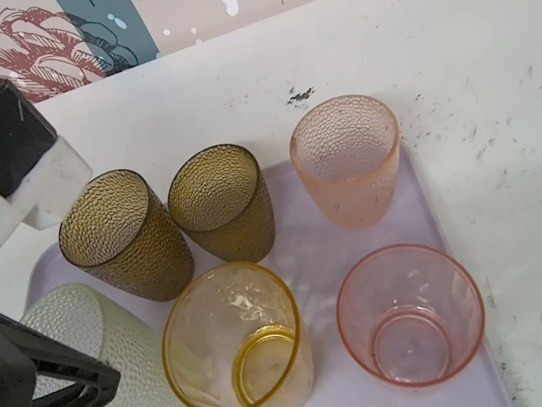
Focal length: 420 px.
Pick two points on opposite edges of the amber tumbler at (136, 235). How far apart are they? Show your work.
Real span ≈ 6.6 cm
Opposite edges: (106, 283), (159, 200)
Apparent span = √((159 - 106)² + (283 - 200)²) = 98 px
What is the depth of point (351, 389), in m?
0.288
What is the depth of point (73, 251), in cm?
31.8
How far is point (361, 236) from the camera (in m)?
0.337
